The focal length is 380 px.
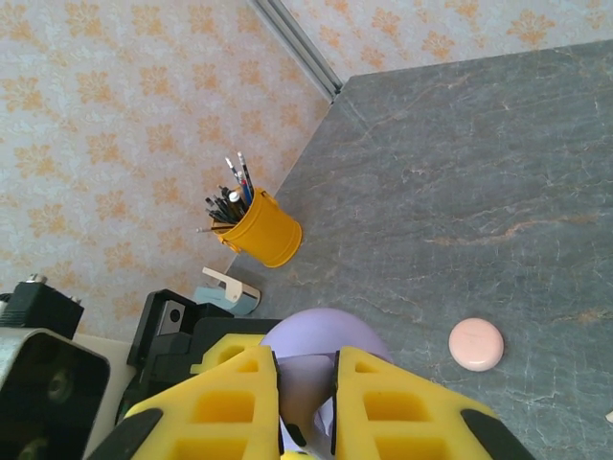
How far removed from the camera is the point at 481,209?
443 millimetres

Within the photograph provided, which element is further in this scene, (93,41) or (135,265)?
(135,265)

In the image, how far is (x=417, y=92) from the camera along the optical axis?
63.4 centimetres

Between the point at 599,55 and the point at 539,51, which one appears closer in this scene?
the point at 599,55

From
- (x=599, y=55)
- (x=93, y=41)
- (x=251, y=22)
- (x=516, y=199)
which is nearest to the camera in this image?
(x=516, y=199)

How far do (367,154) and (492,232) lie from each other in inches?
10.63

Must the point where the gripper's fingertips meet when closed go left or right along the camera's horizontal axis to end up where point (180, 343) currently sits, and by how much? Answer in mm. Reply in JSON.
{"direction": "left", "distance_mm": 52}

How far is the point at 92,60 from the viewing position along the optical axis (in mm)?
579

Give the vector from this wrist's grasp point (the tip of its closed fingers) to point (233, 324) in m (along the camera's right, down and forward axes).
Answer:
(-0.031, 0.003, 0.053)

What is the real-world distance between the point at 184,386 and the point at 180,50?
0.707m

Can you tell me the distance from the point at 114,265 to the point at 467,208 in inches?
22.99

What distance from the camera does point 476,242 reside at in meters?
0.425

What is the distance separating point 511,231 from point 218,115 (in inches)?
21.75

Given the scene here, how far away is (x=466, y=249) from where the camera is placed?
428 mm

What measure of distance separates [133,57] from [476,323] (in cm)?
63.8

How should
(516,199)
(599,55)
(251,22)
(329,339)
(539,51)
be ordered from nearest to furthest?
(329,339) → (516,199) → (599,55) → (539,51) → (251,22)

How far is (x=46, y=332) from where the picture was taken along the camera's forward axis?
103 mm

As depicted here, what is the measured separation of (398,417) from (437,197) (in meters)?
0.452

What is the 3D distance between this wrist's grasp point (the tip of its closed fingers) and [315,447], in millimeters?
18

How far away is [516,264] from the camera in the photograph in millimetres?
385

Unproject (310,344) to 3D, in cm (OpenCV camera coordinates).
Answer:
(0.0, 3.3, 10.5)

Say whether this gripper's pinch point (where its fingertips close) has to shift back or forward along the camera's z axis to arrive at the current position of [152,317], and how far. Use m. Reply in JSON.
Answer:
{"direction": "forward", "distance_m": 0.080}

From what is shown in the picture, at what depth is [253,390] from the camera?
70 millimetres

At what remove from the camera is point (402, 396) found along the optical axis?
0.231 feet

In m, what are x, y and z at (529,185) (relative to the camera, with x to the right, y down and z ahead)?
(0.248, -0.047, 0.421)

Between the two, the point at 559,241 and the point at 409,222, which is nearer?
the point at 559,241

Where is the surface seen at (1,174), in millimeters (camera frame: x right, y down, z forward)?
(-450, -76, 540)
